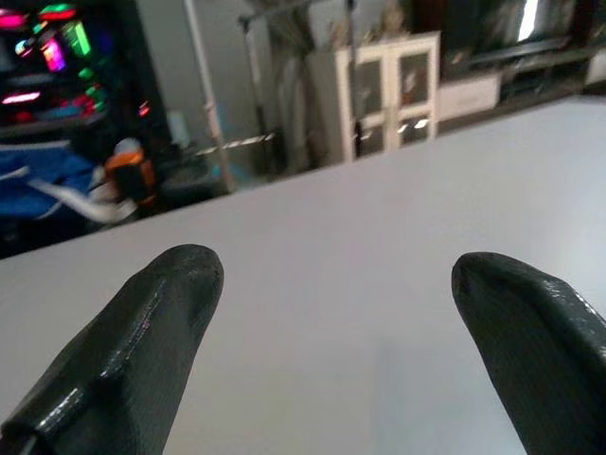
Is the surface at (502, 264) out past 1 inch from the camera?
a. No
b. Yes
b
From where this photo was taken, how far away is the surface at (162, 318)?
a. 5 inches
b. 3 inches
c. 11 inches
b
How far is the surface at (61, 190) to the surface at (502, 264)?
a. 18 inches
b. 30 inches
b
